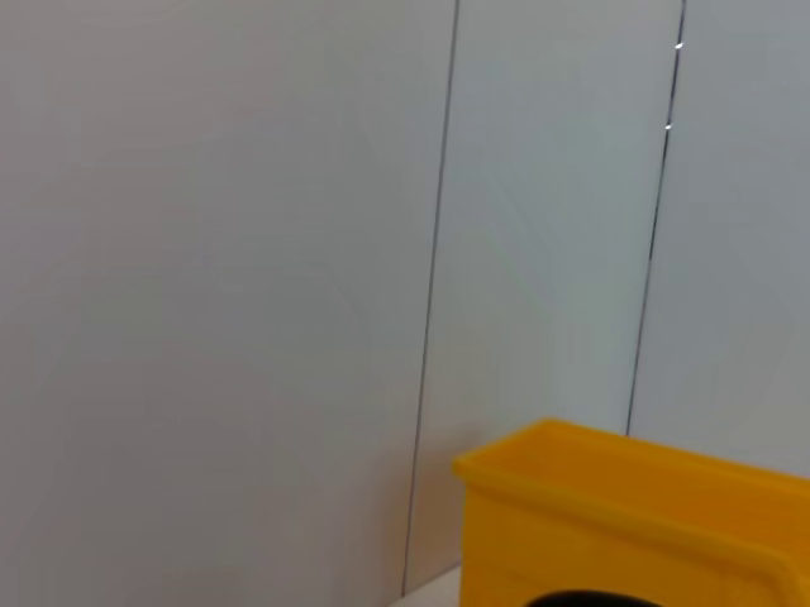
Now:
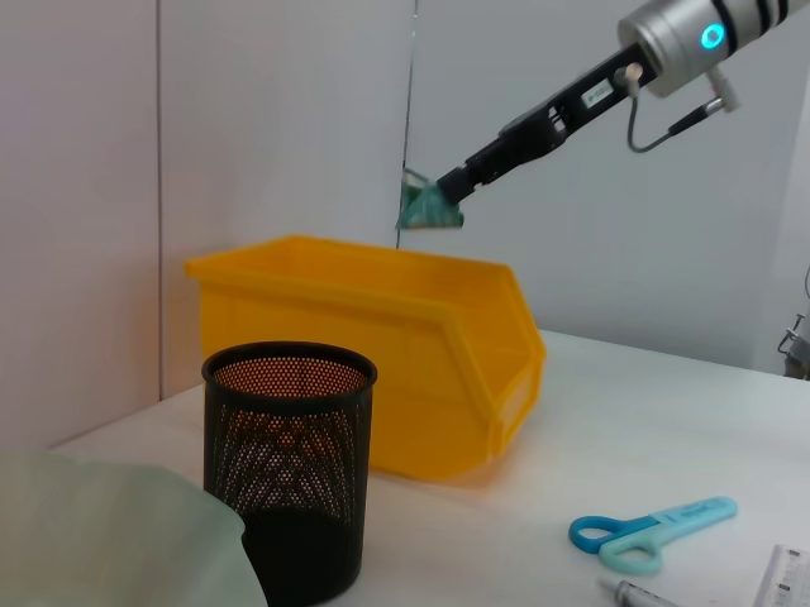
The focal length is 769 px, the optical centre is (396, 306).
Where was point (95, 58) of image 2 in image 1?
[384, 249]
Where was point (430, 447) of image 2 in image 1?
out of view
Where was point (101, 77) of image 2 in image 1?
[387, 266]
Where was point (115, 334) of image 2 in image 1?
[371, 526]
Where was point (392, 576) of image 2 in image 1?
out of view
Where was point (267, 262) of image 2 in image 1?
[525, 451]
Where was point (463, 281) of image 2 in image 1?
[761, 496]
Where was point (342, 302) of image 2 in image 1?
[641, 531]
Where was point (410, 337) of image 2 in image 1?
[730, 584]
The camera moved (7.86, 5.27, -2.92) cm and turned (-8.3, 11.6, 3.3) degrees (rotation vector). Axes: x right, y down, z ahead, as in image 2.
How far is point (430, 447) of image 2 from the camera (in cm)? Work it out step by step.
In image 1: out of view, so can't triangulate
Depth by eye ≈ 46.4 cm
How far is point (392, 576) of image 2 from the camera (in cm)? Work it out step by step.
In image 1: out of view, so can't triangulate
Depth by eye ≈ 38.3 cm
